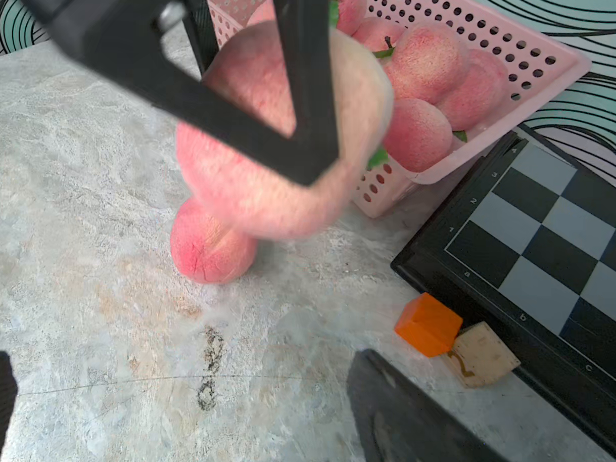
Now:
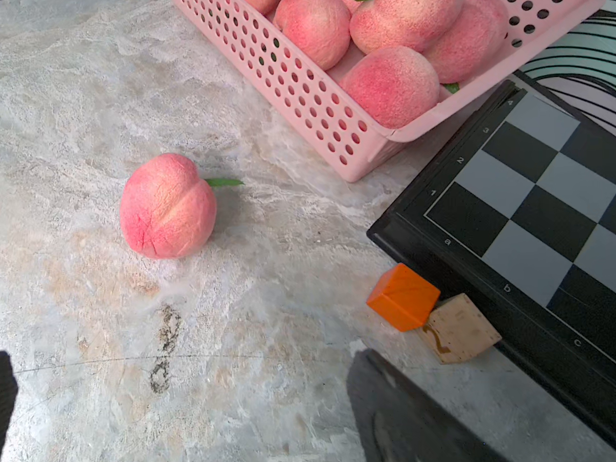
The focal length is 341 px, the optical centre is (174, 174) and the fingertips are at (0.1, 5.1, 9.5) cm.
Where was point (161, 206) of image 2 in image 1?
[213, 235]
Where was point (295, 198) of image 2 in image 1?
[324, 231]
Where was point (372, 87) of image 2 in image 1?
[393, 134]
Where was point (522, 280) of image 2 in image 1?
[536, 310]
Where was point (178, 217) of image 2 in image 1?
[227, 245]
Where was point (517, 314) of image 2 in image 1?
[533, 341]
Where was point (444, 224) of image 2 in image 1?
[463, 258]
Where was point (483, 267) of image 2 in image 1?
[500, 298]
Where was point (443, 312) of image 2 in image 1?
[467, 338]
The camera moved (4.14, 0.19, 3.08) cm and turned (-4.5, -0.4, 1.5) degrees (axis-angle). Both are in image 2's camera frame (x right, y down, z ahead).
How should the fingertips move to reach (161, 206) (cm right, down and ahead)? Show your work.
In image 1: (213, 235)
Lens distortion: small
Without the rotation = (213, 235) rotated by (4.5, 0.4, -1.5) degrees = (216, 207)
Parallax in x = 216 - 161 = 55 px
Pixels from centre = 216 - 174 = 42 px
Depth = (focal length × move right - pixels from centre × move ahead) / parallax = (341 × 4.14 - 42 × 3.08) / 55 = (1411.74 - 129.36) / 55 = 1282.38 / 55 = 23.3 cm
Right of the camera ≈ -0.8 cm
Down from the camera ≈ 2.0 cm
Offset = (right, down, depth) - fingertips = (-0.8, 2.0, 23.3) - (0.1, 5.1, 9.5) = (-0.9, -3.1, 13.8) cm
If I closed now, would that point be between the fingertips? no
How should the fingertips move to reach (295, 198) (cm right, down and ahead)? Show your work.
In image 1: (324, 231)
Lens distortion: small
Without the rotation = (324, 231) rotated by (4.5, 0.4, -1.5) degrees = (326, 200)
Parallax in x = 326 - 295 = 31 px
Pixels from centre = 326 - 174 = 152 px
Depth = (focal length × move right - pixels from centre × move ahead) / parallax = (341 × 4.14 - 152 × 3.08) / 31 = (1411.74 - 468.16) / 31 = 943.58 / 31 = 30.4 cm
Right of the camera = (x - centre x) × depth / focal length = (295 - 174) × 30.4 / 341 = 10.8 cm
Down from the camera = (y - centre y) × depth / focal length = (198 - 174) × 30.4 / 341 = 2.1 cm
Offset = (right, down, depth) - fingertips = (10.8, 2.1, 30.4) - (0.1, 5.1, 9.5) = (10.7, -3.0, 20.9) cm
If I closed now, would that point be between the fingertips? no
